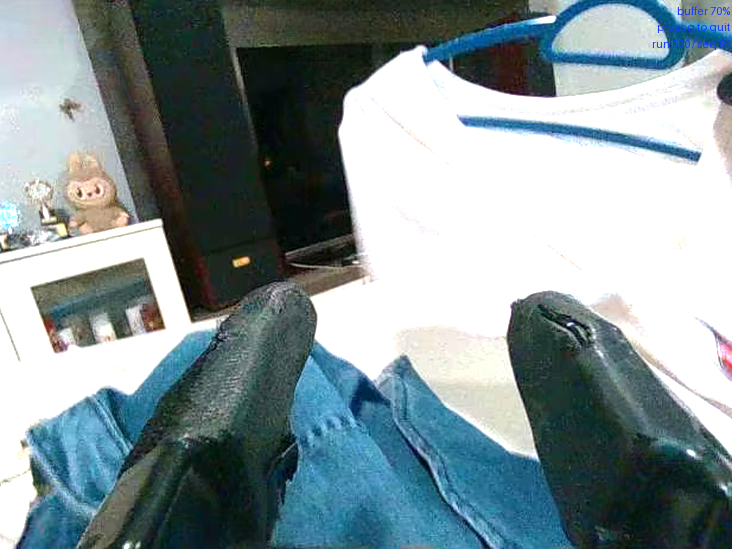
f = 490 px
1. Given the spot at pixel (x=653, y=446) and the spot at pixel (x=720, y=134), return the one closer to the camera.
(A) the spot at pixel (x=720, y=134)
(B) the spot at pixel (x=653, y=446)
(B) the spot at pixel (x=653, y=446)
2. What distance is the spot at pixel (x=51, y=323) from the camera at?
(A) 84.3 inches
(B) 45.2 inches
(B) 45.2 inches
